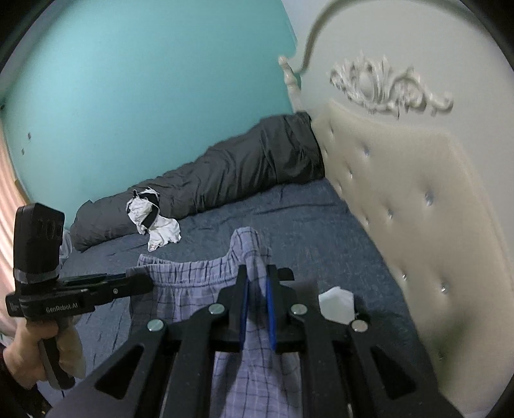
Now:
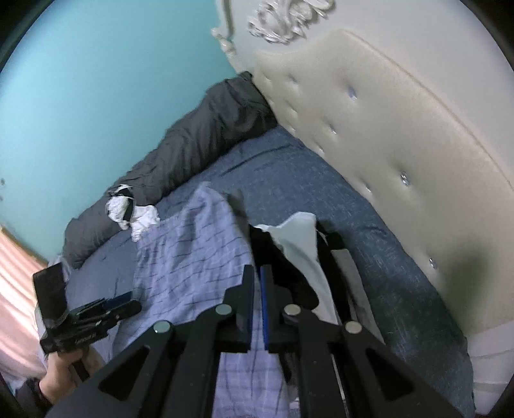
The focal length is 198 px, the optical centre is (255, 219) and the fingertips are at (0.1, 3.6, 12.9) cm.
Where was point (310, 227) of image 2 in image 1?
[350, 307]
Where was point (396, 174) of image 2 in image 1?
[437, 280]
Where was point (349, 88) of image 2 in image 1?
[428, 194]
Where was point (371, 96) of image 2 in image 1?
[448, 214]
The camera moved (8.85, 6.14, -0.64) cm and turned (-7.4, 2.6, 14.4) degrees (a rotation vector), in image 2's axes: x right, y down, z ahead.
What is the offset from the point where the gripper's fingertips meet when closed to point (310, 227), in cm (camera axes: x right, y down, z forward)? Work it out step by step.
In image 1: (350, 307)
Lens distortion: too large to triangulate
Estimated depth ≈ 32.1 cm
Right of the camera ≈ 9.1 cm
Down from the camera ≈ 1.2 cm
Offset = (right, down, depth) − fingertips = (9.1, 1.2, 32.1) − (0.1, 3.6, 12.9) = (9.0, -2.4, 19.2) cm
Is that point where the fingertips would close? no
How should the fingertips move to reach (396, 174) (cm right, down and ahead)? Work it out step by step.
In image 1: (437, 280)
Lens distortion: too large to triangulate
Estimated depth ≈ 21.8 cm
Right of the camera ≈ 19.6 cm
Down from the camera ≈ -6.4 cm
Offset = (right, down, depth) − fingertips = (19.6, -6.4, 21.8) − (0.1, 3.6, 12.9) = (19.5, -10.0, 8.9) cm
Is that point where the fingertips would close? no
